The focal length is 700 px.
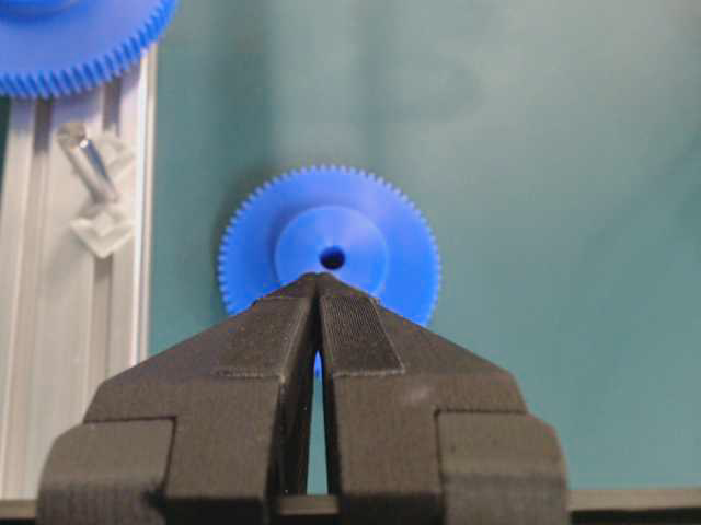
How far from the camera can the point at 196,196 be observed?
0.345m

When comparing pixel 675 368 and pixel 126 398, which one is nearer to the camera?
pixel 126 398

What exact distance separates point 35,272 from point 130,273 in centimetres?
4.3

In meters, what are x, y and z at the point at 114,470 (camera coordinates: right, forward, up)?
(-0.025, 0.077, -0.024)

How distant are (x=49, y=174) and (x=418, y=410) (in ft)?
0.899

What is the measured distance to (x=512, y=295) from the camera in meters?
0.341

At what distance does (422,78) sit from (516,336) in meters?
0.147

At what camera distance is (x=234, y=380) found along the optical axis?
0.099m

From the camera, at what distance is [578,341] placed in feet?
1.102

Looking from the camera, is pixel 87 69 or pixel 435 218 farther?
pixel 435 218

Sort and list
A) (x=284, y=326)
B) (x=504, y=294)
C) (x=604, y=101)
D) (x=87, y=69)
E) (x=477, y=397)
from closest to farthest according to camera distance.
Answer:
(x=477, y=397), (x=284, y=326), (x=87, y=69), (x=504, y=294), (x=604, y=101)

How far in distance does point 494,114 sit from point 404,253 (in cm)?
10.3

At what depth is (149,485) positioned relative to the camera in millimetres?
76

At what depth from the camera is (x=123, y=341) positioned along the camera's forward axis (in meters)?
0.294

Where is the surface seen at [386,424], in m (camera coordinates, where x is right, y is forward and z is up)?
(0.006, 0.088, -0.021)

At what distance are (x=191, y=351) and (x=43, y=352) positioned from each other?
8.25 inches

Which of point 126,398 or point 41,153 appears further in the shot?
point 41,153

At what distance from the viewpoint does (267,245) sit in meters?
0.323

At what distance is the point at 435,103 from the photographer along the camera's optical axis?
1.222 feet

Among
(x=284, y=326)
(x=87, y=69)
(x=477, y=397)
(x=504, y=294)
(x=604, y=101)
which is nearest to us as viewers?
(x=477, y=397)

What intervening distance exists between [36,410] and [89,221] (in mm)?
82

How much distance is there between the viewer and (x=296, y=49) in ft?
1.236

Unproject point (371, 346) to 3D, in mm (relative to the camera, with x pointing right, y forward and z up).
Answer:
(5, 111, -14)
